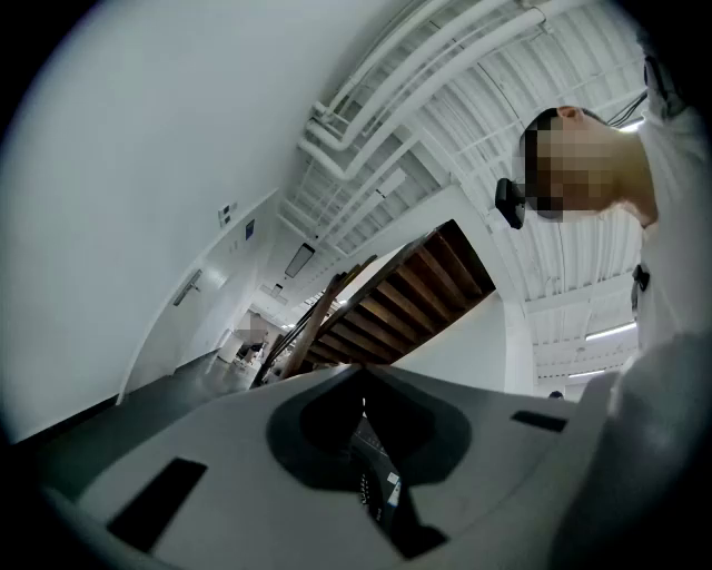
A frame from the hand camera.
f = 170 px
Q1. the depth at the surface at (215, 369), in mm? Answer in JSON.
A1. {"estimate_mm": 2379}

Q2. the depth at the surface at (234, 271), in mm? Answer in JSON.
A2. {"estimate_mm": 1821}

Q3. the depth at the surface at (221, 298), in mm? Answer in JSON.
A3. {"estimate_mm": 1940}

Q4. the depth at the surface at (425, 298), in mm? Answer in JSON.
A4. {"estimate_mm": 1862}

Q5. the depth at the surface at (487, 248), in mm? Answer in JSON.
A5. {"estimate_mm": 1337}

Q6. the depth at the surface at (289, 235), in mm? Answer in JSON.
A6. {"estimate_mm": 2600}

